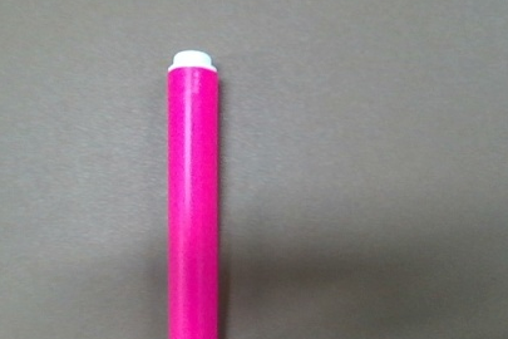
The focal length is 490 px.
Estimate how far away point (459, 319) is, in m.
0.144
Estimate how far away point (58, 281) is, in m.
0.151
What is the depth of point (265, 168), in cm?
14.7
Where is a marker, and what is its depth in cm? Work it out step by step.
Pixel: (191, 74)
Edges: (168, 269), (217, 269)
Apparent span = 217 − 168 = 49 px
True span ≈ 1.4 cm
Distance from the camera = focal length × true span ÷ apparent span = 490 × 1.4 ÷ 49 = 14.0 cm
